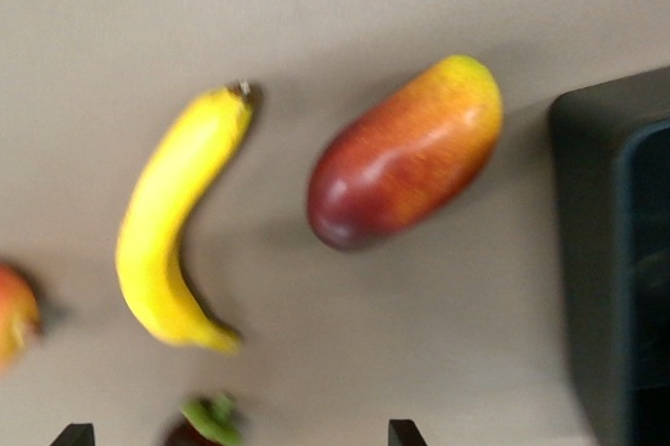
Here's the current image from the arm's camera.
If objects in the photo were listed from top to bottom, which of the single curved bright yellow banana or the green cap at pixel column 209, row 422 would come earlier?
the single curved bright yellow banana

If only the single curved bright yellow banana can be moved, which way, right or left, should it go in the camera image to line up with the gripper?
right

